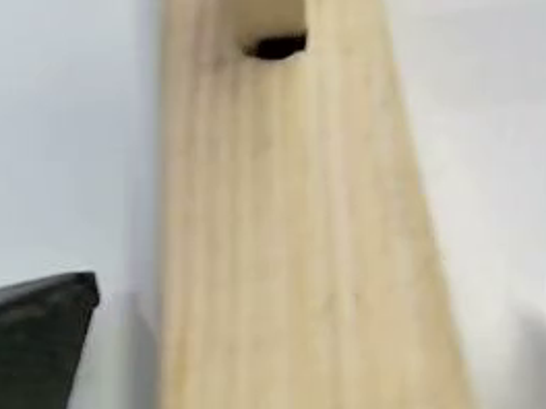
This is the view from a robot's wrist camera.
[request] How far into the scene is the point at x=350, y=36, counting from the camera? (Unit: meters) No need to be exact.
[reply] 0.10 m
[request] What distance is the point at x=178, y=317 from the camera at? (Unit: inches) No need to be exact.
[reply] 3 in
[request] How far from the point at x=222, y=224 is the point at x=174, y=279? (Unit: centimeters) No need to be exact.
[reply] 1 cm
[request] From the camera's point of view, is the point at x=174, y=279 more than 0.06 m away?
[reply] Yes
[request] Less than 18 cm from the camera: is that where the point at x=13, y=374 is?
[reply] Yes
